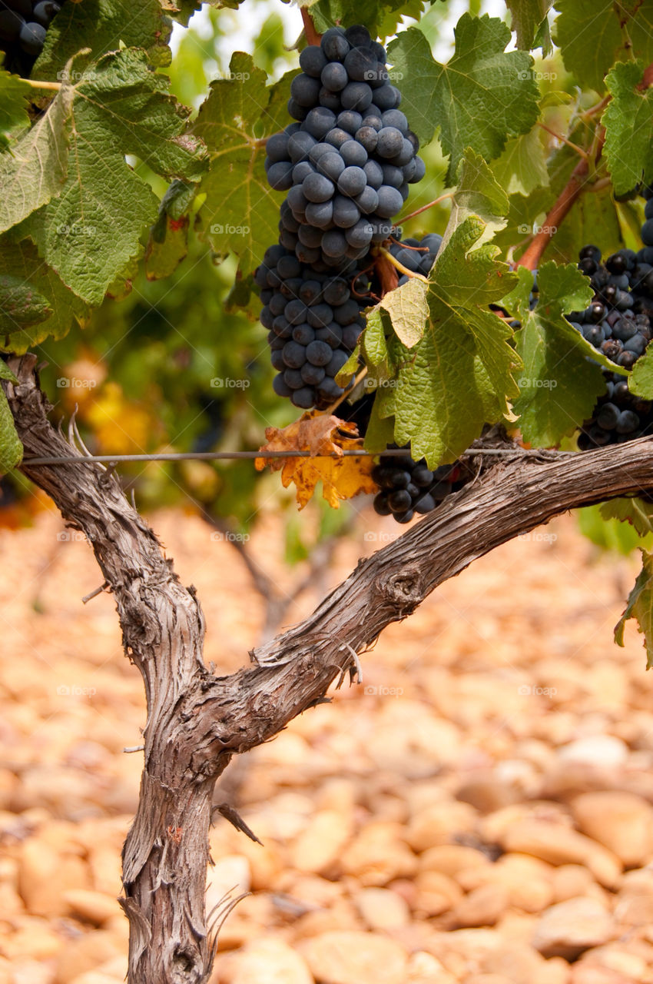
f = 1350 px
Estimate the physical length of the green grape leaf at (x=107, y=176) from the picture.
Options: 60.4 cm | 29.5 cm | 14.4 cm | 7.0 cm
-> 14.4 cm
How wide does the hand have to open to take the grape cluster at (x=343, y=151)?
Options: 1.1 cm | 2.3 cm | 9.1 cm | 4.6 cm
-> 9.1 cm
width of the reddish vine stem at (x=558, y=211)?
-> 1.1 cm.
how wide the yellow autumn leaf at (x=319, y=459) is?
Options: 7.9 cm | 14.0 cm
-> 7.9 cm
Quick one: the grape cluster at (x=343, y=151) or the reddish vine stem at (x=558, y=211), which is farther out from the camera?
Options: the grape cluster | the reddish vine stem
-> the reddish vine stem
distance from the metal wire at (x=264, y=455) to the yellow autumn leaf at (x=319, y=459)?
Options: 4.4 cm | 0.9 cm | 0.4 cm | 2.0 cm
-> 4.4 cm
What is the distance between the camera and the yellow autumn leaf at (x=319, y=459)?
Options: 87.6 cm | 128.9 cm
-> 87.6 cm
